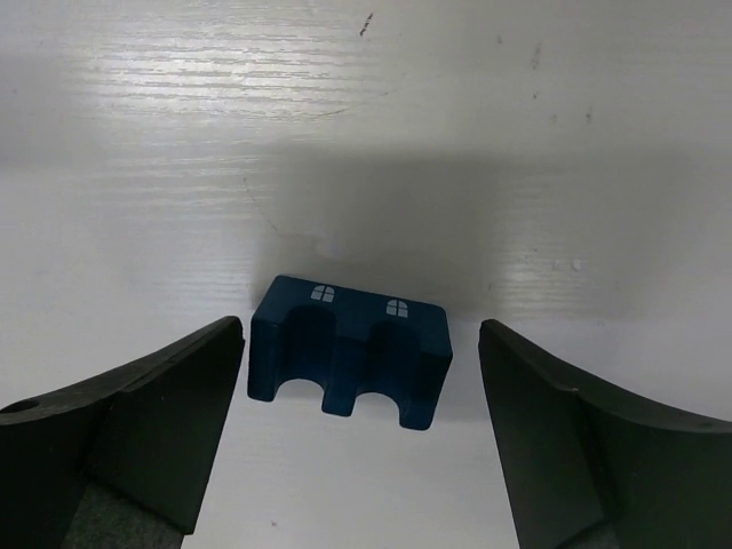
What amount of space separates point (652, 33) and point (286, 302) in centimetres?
12.5

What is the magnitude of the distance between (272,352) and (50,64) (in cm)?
10.4

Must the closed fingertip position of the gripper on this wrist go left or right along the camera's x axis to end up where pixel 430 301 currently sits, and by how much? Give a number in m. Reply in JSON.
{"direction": "right", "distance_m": 0.024}

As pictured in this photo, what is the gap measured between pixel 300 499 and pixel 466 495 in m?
0.073

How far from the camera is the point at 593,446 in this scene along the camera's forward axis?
70mm

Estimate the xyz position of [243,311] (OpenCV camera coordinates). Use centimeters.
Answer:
(-4.7, 1.4, 15.9)

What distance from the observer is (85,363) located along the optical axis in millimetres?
172

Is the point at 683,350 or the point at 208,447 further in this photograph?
the point at 683,350

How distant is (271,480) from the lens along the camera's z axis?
194mm

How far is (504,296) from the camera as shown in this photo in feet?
0.495

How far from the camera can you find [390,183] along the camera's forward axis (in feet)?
0.448

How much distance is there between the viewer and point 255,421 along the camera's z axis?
18.0 centimetres

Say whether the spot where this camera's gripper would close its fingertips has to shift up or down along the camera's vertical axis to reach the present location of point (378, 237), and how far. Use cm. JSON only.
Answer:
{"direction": "up", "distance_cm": 3.0}

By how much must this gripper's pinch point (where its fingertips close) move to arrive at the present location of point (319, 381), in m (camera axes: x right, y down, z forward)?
(-0.012, 0.017, -0.004)

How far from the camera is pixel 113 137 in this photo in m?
0.135

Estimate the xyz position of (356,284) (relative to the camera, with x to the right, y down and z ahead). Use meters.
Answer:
(-0.007, 0.004, 0.152)

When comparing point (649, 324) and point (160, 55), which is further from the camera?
point (649, 324)

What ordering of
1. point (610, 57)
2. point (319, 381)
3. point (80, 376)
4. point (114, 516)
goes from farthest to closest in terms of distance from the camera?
point (80, 376) → point (319, 381) → point (610, 57) → point (114, 516)

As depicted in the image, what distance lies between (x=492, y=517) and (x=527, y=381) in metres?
0.129

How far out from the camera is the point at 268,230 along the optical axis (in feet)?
0.477

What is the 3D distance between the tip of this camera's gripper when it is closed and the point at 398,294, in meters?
0.018

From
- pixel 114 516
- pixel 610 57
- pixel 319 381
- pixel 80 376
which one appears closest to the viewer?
pixel 114 516

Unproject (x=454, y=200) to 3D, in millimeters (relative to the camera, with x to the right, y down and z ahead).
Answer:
(24, -22, 138)

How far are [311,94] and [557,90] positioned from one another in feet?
0.225

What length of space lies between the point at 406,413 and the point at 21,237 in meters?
0.142

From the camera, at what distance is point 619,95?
123mm

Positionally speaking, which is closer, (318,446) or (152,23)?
(152,23)
